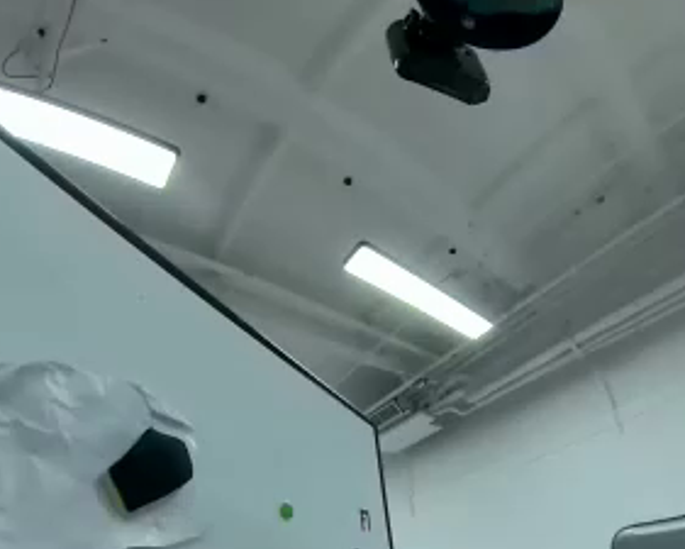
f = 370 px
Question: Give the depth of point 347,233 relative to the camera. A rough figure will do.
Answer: 295 cm

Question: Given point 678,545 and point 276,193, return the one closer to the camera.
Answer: Point 678,545

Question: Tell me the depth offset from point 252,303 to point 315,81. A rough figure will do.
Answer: -90 cm

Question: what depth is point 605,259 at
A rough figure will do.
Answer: 277 cm

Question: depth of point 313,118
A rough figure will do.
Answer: 242 cm

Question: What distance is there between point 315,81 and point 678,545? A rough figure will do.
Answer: 255 cm

